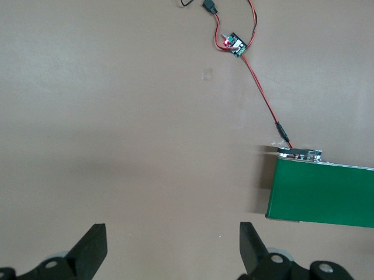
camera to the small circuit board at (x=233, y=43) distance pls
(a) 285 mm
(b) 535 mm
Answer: b
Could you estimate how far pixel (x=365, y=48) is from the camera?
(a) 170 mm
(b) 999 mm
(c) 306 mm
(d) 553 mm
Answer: d
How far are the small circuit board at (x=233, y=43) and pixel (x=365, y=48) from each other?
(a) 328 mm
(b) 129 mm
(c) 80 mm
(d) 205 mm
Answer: a
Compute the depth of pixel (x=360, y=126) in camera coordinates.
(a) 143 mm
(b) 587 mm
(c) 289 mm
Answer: b
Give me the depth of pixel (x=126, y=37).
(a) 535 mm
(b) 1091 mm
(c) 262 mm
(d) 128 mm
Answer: a
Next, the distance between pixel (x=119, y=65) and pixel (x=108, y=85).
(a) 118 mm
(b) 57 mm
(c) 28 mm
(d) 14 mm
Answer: b
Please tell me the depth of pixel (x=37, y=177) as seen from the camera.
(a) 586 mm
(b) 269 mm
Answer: a
